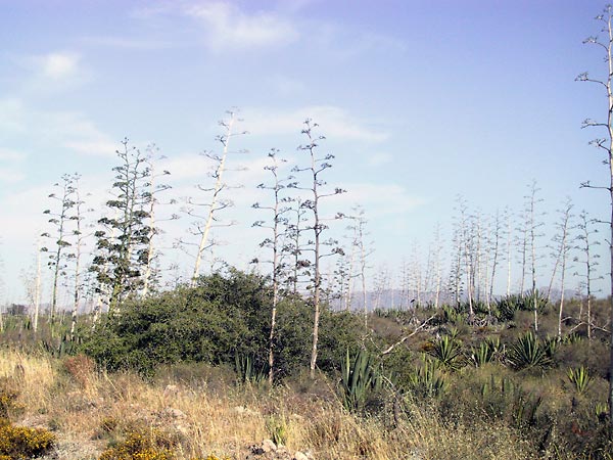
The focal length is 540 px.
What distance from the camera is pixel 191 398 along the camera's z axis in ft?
34.7

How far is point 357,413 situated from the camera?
28.9 ft

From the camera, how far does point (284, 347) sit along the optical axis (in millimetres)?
15523

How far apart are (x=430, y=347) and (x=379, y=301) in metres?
45.0

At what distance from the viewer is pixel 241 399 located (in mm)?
11383

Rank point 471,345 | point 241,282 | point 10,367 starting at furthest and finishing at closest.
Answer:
point 471,345
point 241,282
point 10,367

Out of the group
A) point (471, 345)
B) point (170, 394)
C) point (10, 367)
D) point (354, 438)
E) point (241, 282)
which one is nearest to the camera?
point (354, 438)

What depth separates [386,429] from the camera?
24.3 ft

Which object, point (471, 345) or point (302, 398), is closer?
point (302, 398)

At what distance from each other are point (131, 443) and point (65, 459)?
1.06 metres

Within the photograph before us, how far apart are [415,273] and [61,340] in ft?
159

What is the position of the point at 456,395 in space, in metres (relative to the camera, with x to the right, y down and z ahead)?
(2.56, 2.82, 9.28)

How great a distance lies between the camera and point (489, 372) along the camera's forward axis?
18125 mm

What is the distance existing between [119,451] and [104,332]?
10110 millimetres

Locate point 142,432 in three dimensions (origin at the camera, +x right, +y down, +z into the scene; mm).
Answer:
(-2265, 2801, 7504)

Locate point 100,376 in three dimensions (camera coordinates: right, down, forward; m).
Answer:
(-5.14, 3.66, 13.55)

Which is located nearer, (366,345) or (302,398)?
(302,398)

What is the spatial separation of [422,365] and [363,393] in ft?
23.3

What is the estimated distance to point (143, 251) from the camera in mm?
25062

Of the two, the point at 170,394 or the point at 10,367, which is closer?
the point at 170,394

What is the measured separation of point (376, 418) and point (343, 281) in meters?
31.3

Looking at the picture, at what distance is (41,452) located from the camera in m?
7.34

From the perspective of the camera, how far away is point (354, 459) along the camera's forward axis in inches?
253
